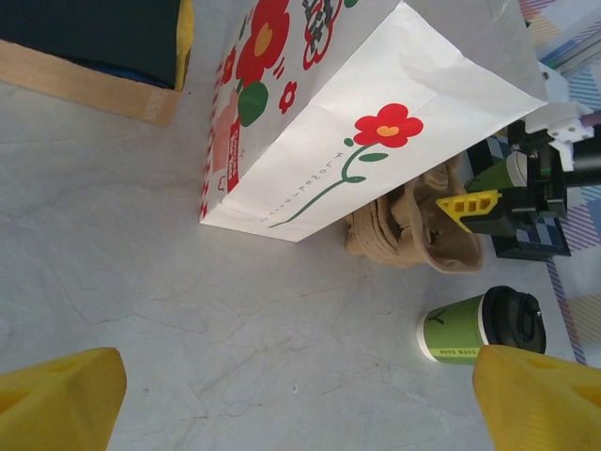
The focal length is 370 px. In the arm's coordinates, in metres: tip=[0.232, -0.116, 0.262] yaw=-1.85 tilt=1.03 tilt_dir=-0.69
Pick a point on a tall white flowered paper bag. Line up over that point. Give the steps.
Tall white flowered paper bag: at (357, 122)
Where the gripper would land: (122, 392)
Gap right in the picture ≈ 0.069 m
Gap up in the picture ≈ 0.141 m
Picture right, in the arm's axes = (cos(yaw), sin(yaw)) = (cos(-1.85), sin(-1.85)) = (-0.276, -0.961)
Picture up, in the arm's axes = (-sin(yaw), cos(yaw)) = (0.961, -0.276)
Move = gap right * picture right + gap up * picture up = 0.069 * (-0.276, -0.961) + 0.141 * (0.961, -0.276) = (0.116, -0.105) m
Goal = tip + move = (0.232, -0.116) + (0.116, -0.105) = (0.348, -0.221) m
Distance to move = sqrt(0.116^2 + (-0.105)^2) = 0.156 m
Lined up to begin with (within 0.02 m)? 0.156 >= 0.02, so no
